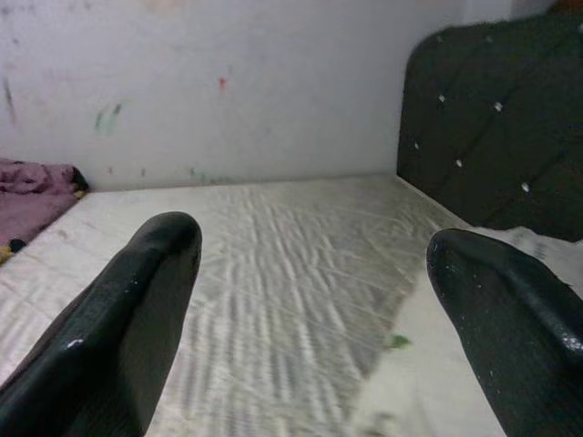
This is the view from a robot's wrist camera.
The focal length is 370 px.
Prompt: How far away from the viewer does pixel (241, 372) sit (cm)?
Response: 59.9 centimetres.

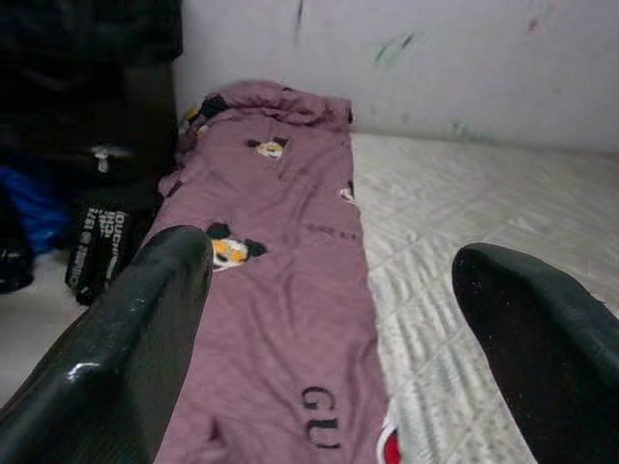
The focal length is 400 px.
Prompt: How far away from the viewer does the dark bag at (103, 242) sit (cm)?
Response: 99.9 centimetres.

